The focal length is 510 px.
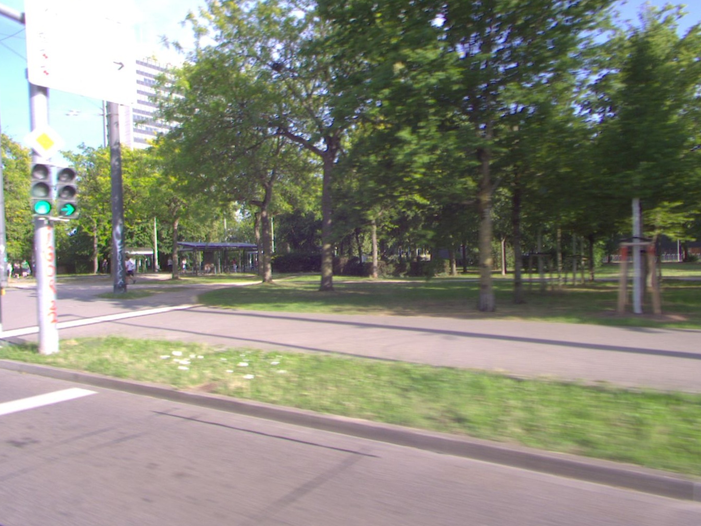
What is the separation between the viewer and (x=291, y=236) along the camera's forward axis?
63.8m

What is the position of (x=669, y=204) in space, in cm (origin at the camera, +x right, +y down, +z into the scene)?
(1027, -180, 1641)

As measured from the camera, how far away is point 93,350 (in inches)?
328

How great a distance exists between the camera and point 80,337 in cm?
996

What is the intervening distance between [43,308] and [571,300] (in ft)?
52.5

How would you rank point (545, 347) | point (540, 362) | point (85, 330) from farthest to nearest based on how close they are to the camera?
point (85, 330)
point (545, 347)
point (540, 362)

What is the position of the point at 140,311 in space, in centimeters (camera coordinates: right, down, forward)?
(-595, 133, 1447)

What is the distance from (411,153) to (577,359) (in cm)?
517

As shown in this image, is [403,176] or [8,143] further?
[8,143]

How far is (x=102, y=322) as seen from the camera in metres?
12.4

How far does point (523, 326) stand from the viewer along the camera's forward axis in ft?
29.8

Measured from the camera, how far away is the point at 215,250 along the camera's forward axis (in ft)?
171

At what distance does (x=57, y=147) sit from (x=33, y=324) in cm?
606

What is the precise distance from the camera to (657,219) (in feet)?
57.4

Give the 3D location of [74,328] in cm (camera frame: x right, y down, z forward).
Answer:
(-627, 143, 1158)

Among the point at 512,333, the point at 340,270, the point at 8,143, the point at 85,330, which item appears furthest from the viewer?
the point at 340,270

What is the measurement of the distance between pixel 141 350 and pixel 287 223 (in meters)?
54.1

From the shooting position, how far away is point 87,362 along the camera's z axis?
289 inches

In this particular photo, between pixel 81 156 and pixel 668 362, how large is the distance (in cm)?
4215

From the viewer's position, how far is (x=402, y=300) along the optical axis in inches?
619

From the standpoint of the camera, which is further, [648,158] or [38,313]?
[38,313]

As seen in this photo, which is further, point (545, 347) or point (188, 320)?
point (188, 320)

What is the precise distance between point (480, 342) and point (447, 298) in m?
8.79
